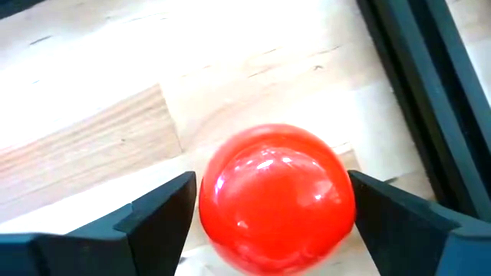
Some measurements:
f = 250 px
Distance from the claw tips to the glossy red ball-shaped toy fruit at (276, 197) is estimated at 30 mm.
